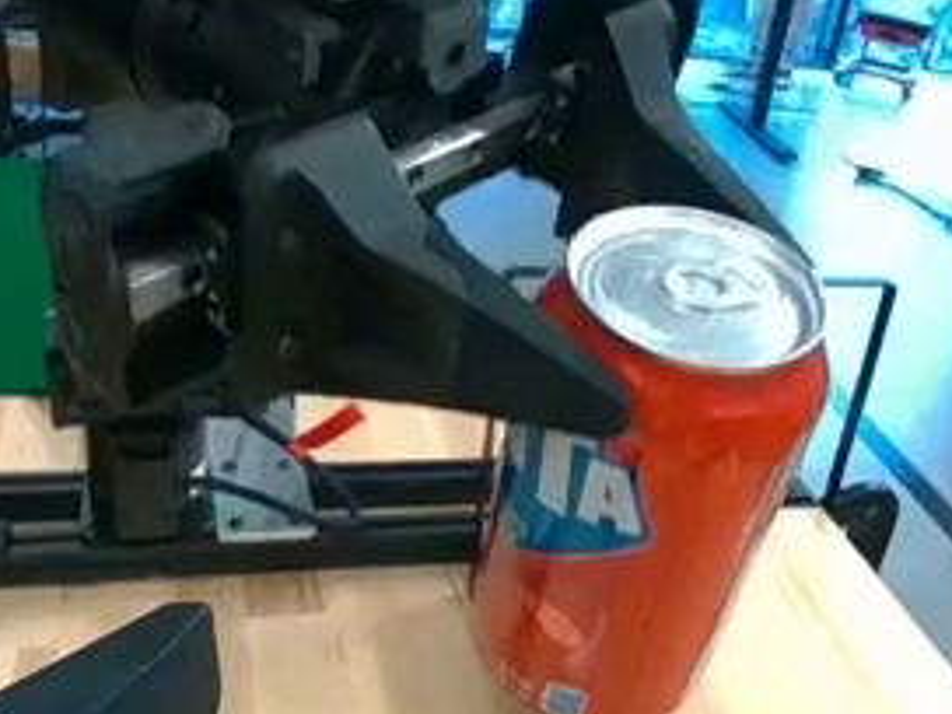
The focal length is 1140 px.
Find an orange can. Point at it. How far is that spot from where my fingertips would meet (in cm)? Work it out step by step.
Where the fingertips would meet: at (648, 664), depth ~ 10.9 cm
Orange can: at (635, 512), depth ~ 23.0 cm
Ahead = object depth - fingertip depth = 23.0 - 10.9 = 12.1 cm
Right of the fingertips ~ 0.9 cm
Down from the fingertips ~ -1.0 cm
Straight-line distance = sqrt(ahead**2 + right**2 + down**2) = sqrt(12.1**2 + 0.9**2 + (-1.0)**2) = 12.2 cm
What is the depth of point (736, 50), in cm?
461.2
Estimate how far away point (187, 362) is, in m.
0.228
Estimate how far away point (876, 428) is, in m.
2.666
